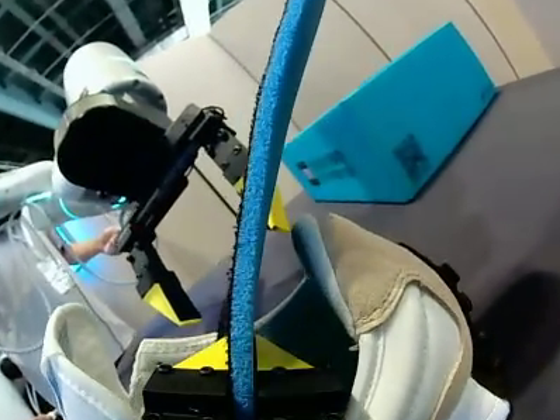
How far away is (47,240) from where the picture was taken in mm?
650

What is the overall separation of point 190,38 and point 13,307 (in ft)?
6.014

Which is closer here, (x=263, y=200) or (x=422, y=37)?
(x=263, y=200)

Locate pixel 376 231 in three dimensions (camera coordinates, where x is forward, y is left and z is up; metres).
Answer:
(0.339, -0.115, -0.024)

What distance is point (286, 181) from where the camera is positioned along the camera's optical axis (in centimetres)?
175.4

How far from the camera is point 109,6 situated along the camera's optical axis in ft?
12.965

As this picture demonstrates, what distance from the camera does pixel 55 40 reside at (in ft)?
11.831

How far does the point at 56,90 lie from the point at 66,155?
6781 mm

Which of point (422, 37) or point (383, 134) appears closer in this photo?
point (383, 134)

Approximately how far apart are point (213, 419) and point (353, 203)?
1.442 feet

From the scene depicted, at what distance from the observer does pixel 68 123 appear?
0.149 metres

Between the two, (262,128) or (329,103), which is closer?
(262,128)

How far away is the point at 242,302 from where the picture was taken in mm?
81

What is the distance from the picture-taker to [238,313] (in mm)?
81

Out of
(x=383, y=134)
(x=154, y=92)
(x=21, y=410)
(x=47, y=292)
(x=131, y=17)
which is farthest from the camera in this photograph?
(x=131, y=17)

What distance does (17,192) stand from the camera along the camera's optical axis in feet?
1.506

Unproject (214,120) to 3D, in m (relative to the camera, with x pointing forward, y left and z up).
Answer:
(0.191, 0.043, 0.061)

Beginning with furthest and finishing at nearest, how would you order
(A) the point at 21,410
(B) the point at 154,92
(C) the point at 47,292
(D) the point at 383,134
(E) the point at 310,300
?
(A) the point at 21,410 > (C) the point at 47,292 > (D) the point at 383,134 > (B) the point at 154,92 > (E) the point at 310,300

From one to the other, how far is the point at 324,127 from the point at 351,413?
35.7cm

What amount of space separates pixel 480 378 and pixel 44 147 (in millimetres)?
7400

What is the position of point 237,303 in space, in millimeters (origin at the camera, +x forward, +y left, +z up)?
(82, 12, -27)

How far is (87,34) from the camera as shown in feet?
13.406

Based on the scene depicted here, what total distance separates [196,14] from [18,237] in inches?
212.72
